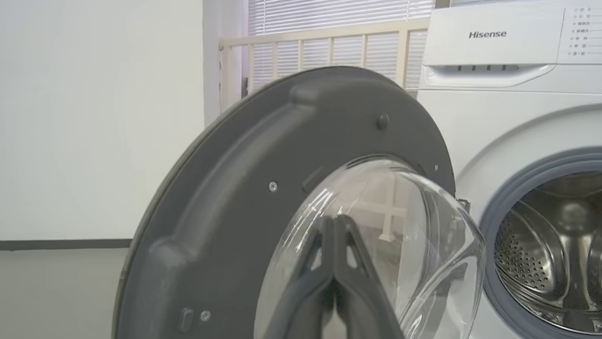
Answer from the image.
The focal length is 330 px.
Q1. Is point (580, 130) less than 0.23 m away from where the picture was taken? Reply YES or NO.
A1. NO

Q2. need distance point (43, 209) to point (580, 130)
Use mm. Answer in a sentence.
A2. A string stretched from point (43, 209) to point (580, 130) would measure 1705 mm.

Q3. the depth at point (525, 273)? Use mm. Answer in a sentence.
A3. Relative to the camera, point (525, 273) sits at a depth of 781 mm.

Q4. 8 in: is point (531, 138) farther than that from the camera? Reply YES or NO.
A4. YES

